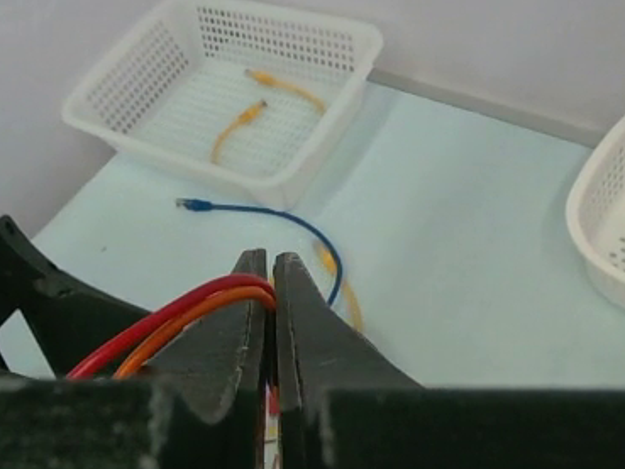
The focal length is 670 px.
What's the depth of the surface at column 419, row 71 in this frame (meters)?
I'd say 0.853 m.
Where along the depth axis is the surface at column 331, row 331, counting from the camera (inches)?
Maybe 3.8 in.
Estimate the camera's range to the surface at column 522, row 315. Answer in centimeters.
That's 64.2 cm.
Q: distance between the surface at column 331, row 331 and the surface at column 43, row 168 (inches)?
Around 33.5 in.
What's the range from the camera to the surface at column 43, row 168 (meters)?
It's about 0.860 m away.
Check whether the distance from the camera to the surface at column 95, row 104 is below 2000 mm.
Yes.
